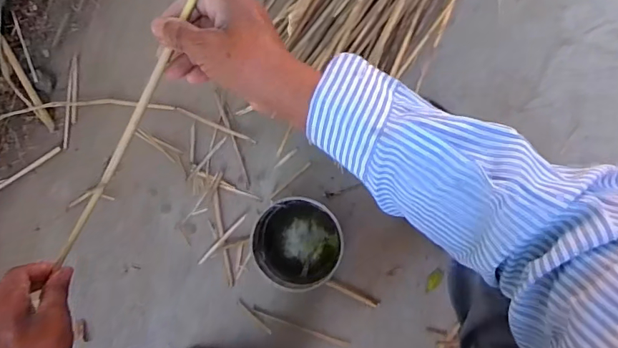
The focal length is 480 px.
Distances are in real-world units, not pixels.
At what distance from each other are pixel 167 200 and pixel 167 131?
15.3 centimetres

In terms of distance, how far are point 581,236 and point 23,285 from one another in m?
0.47

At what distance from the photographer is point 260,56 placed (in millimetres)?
356

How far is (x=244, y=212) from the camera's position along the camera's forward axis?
922 millimetres

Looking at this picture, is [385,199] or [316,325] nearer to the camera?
[385,199]

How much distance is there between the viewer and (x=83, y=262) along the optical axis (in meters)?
0.96

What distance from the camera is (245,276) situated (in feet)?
3.03

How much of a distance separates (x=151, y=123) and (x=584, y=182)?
86.3cm

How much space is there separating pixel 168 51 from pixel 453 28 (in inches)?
23.94

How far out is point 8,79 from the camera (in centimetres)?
98.2

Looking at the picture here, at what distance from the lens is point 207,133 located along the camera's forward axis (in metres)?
0.94

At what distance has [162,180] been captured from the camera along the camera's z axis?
0.95 m

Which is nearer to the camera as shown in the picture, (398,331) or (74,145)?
(398,331)

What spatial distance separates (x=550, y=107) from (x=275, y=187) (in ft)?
1.69

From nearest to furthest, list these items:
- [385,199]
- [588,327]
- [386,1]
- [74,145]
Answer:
[588,327], [385,199], [386,1], [74,145]

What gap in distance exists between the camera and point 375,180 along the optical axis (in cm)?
35.9

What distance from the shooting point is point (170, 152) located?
94.5cm

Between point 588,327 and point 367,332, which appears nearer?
point 588,327

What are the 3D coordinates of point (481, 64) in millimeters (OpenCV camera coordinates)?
(313, -198, 869)

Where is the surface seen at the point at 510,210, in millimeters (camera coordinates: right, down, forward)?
(131, 24, 313)

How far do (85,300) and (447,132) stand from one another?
34.66 inches

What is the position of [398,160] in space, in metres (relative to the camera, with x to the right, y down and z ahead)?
(0.065, -0.010, 0.348)

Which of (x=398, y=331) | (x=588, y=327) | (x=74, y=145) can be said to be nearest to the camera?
(x=588, y=327)
